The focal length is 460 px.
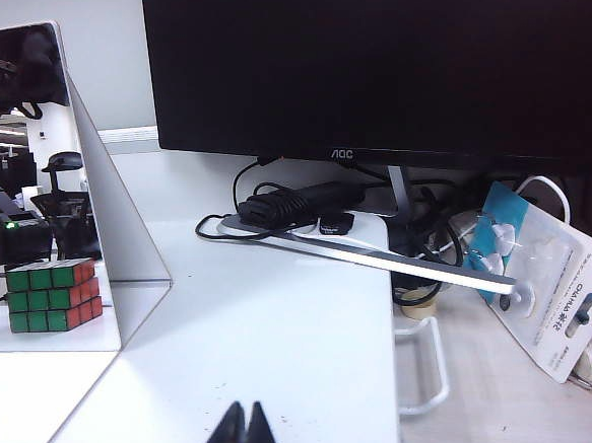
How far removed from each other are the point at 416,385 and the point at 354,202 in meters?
0.273

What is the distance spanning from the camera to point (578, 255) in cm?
33.9

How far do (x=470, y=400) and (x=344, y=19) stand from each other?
33.5cm

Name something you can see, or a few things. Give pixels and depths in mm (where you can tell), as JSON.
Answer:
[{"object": "green-and-red cube", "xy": [54, 295], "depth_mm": 340}, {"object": "mirror", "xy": [113, 230]}]

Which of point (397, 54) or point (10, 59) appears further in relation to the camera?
point (397, 54)

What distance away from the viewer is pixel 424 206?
52.4 centimetres

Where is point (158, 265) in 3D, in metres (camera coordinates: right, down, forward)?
(-0.124, 0.039, 0.414)

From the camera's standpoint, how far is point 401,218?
1.682ft

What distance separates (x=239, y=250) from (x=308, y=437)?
261mm

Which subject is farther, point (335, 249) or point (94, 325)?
point (335, 249)

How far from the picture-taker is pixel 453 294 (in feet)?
1.532

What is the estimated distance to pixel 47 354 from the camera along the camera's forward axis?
1.141 ft

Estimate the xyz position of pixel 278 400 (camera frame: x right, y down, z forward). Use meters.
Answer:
(-0.010, 0.108, 0.277)

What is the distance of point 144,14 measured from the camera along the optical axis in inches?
21.45

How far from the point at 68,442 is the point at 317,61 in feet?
1.217

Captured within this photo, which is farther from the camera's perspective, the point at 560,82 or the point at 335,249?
the point at 335,249

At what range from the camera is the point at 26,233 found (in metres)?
0.332

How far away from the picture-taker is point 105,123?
2.245ft
